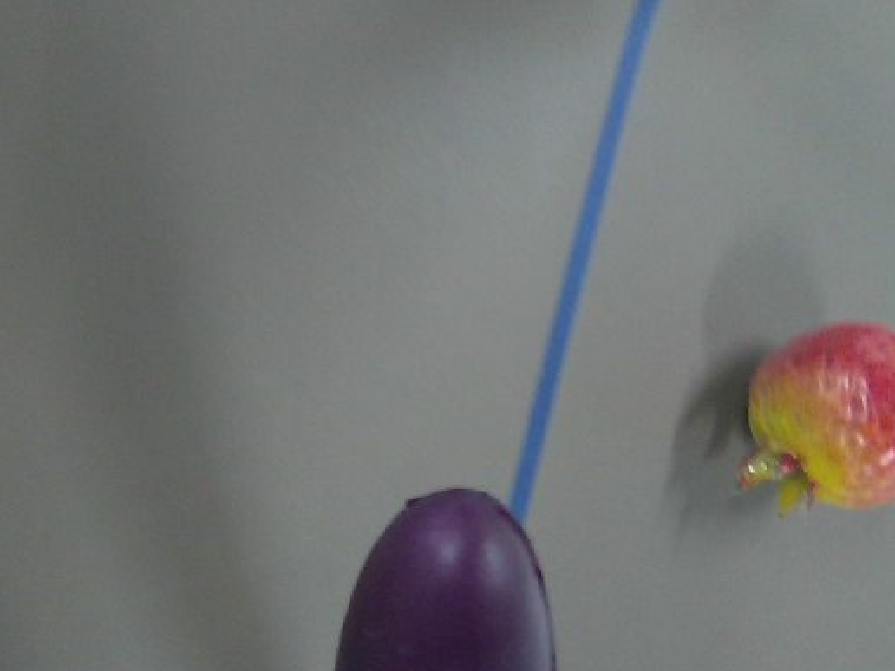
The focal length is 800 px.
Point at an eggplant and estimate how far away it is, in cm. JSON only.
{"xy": [444, 663], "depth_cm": 13.4}
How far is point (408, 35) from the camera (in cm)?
27.8
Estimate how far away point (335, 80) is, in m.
0.27
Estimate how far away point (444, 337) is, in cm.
29.6
